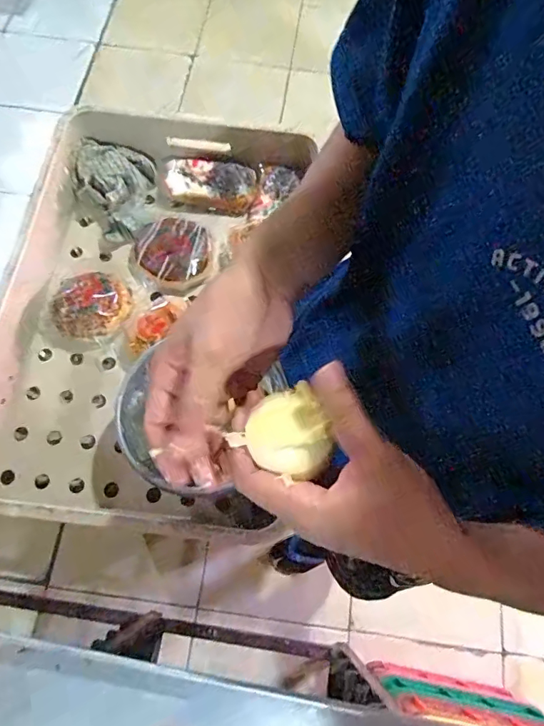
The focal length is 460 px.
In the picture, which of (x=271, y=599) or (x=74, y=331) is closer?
(x=74, y=331)

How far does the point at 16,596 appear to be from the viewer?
1.142 metres

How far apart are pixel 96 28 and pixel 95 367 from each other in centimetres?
195.2

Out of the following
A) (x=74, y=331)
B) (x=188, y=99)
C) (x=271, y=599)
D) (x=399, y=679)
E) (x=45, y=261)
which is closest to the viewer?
(x=74, y=331)

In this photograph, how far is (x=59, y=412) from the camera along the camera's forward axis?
25.28 inches

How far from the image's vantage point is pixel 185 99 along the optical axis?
1.861m

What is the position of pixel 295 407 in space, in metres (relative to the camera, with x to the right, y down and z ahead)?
(0.014, 0.026, 0.263)

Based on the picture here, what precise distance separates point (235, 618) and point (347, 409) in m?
1.144

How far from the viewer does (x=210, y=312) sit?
27.7 cm

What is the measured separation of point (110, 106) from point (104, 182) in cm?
154.0

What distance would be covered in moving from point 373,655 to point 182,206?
3.812ft

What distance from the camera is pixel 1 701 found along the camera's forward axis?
34.9 cm

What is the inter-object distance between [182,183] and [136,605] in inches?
41.30

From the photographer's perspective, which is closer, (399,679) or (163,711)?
(163,711)

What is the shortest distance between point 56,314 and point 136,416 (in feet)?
0.622

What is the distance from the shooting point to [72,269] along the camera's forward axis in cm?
71.9

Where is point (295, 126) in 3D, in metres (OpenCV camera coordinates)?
(0.103, -1.044, 2.030)

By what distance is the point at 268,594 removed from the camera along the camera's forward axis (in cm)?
125.8

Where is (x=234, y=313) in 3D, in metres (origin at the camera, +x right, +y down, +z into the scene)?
(-0.023, -0.030, 0.276)

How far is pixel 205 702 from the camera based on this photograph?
356mm

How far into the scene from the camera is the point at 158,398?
29.1 centimetres

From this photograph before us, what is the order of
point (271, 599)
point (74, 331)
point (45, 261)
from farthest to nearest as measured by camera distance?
point (271, 599), point (45, 261), point (74, 331)

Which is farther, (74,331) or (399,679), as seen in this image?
(399,679)
